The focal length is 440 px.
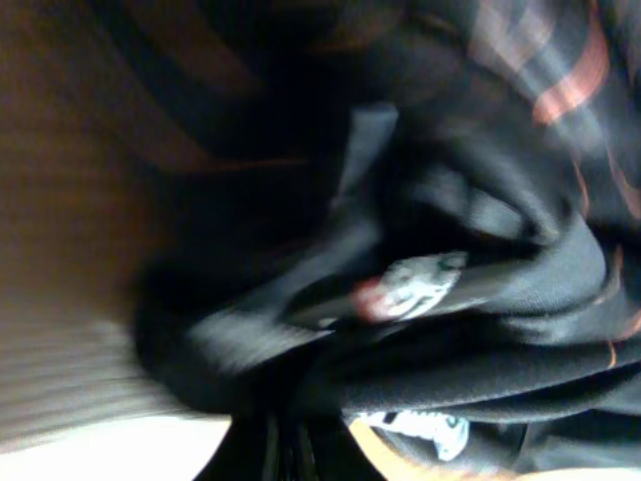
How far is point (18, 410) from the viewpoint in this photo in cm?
6.6

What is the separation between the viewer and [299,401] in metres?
0.077

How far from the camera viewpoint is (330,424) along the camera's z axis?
0.068 metres

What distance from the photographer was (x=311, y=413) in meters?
0.072

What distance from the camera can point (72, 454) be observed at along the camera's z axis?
75 mm

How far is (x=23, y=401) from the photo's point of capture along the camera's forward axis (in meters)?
0.066

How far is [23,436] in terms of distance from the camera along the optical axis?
0.069 meters

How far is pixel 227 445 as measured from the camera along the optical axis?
0.062 meters

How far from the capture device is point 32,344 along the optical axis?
6.4 cm
